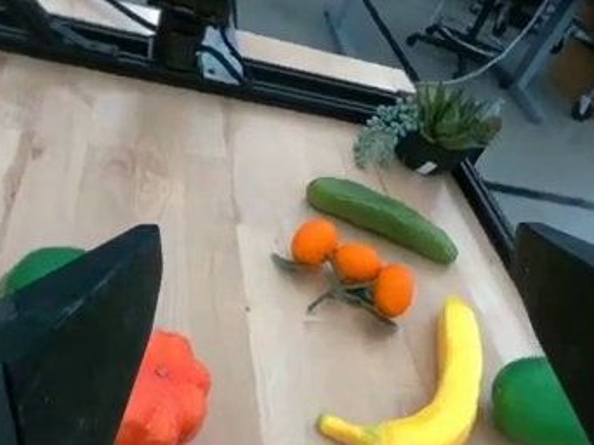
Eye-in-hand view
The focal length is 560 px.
**Question:** How far am I from the banana, measured at the fingertips? Round it.
**Answer:** 33 cm

**Question:** How far is it from the fingertips to the cucumber at pixel (339,197)? Round it.
**Answer:** 45 cm

